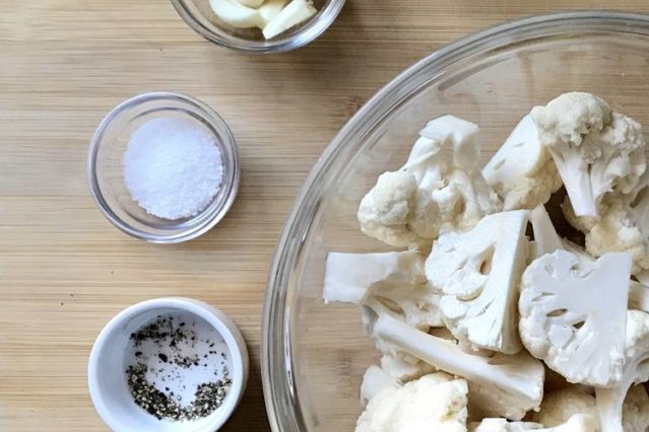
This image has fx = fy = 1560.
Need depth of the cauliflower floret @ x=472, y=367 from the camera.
Somewhere near 22.3 inches.
